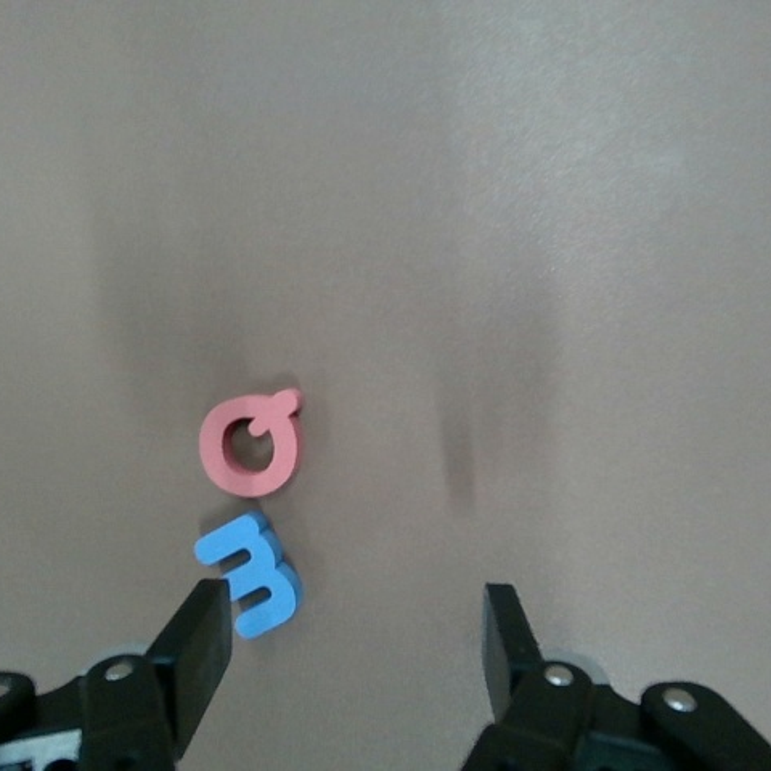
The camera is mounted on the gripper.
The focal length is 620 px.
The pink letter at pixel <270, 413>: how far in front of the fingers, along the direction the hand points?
37 mm.

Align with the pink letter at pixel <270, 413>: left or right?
Left.

